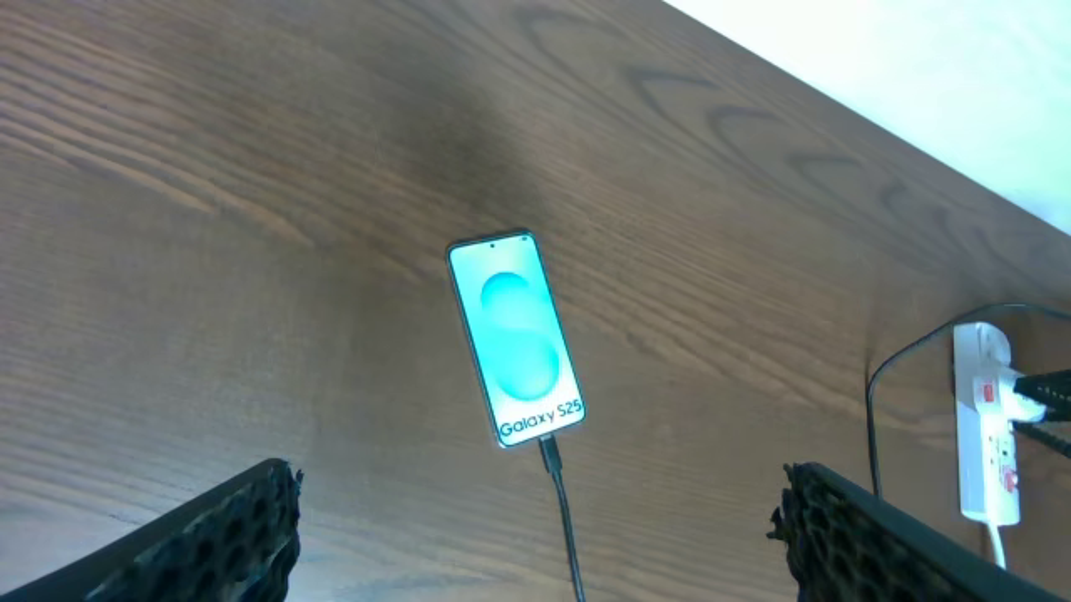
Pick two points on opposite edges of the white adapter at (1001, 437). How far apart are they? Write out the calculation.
Actual size ≈ 20.1 cm
Edge pixels: (997, 329), (1005, 524)
Size in pixels = √((1005 - 997)² + (524 - 329)²) = 195 px
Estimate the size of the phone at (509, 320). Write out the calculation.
Actual size ≈ 14.6 cm
Edge pixels: (485, 238), (544, 434)
Size in pixels = √((544 - 485)² + (434 - 238)²) = 205 px
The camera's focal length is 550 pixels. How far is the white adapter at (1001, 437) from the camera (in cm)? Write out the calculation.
Distance from the camera = focal length × actual size / size in pixels = 550 × 20.1 / 195 = 56.7 cm
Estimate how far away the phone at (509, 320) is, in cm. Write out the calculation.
Distance from the camera = focal length × actual size / size in pixels = 550 × 14.6 / 205 = 39.2 cm
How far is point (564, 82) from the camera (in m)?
0.463
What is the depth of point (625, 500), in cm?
40.4
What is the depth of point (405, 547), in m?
0.339
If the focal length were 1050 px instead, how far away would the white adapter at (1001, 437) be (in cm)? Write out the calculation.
Distance from the camera = focal length × actual size / size in pixels = 1050 × 20.1 / 195 = 108.2 cm
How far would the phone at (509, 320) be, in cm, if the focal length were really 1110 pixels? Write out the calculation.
Distance from the camera = focal length × actual size / size in pixels = 1110 × 14.6 / 205 = 79.1 cm
